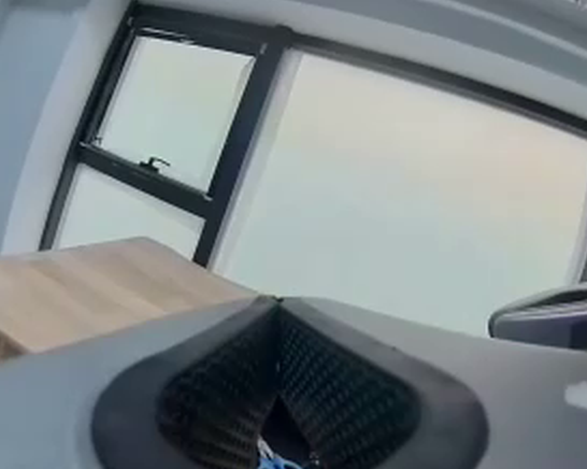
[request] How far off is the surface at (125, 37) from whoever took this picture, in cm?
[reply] 141.2 centimeters.
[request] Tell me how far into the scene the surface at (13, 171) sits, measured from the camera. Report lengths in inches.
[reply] 50.1 inches.
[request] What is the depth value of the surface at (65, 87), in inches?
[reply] 50.0 inches.
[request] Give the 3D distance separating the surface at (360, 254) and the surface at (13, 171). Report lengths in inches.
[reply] 67.0 inches.
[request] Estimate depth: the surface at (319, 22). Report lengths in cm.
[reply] 114.1 centimeters.
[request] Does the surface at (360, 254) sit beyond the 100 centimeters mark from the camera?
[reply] Yes.
